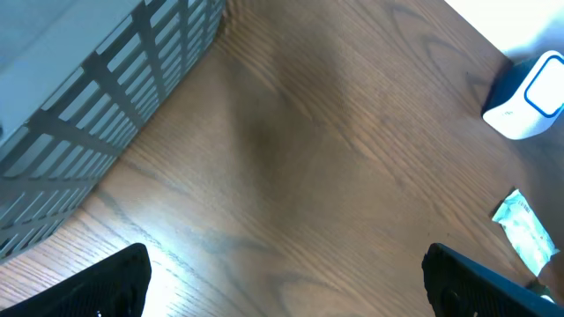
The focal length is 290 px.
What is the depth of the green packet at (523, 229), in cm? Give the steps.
Physical span ~ 13.5 cm
Edges: (503, 202), (548, 262)
Span in pixels = sqrt((548 - 503)**2 + (262 - 202)**2) = 75 px
Distance = focal length * physical span / span in pixels = 290 * 13.5 / 75 = 52.2 cm
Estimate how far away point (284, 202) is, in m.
0.392
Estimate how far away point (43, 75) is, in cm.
12.4
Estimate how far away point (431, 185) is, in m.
0.457
